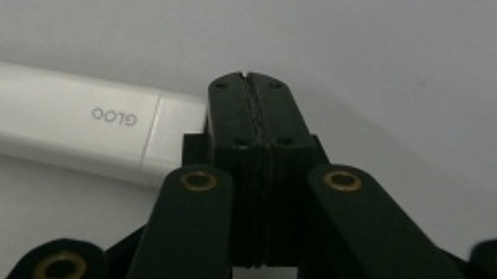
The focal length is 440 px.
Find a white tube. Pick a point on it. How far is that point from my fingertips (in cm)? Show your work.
Where the fingertips would meet: pixel (242, 106), depth ≈ 11.2 cm
White tube: pixel (100, 126), depth ≈ 8.8 cm
Forward = object depth - fingertip depth = 8.8 - 11.2 = -2.4 cm
Right of the fingertips ≈ -3.0 cm
Down from the fingertips ≈ 0.3 cm
Distance = √(forward² + right² + down²) = √((-2.4)² + (-3.0)² + 0.3²) = 3.9 cm
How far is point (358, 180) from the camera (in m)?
0.07
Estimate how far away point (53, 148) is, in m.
0.09
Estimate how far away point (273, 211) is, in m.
0.07
